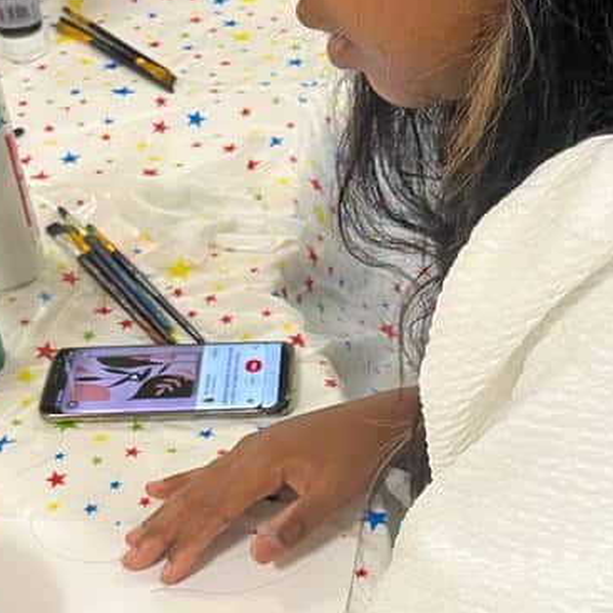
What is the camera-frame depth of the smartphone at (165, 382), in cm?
88.8
